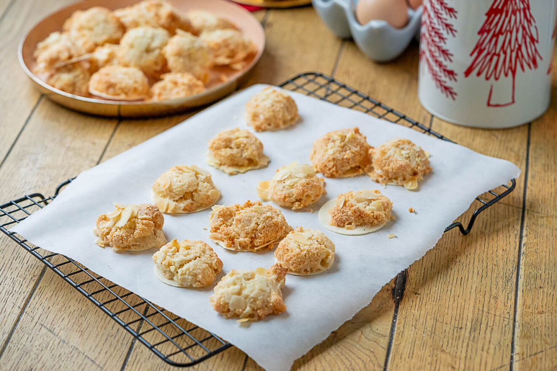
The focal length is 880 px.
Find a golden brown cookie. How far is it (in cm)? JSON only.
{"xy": [247, 226], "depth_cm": 57.3}
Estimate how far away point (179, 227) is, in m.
0.596
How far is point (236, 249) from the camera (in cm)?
57.3
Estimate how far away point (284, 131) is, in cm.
68.8
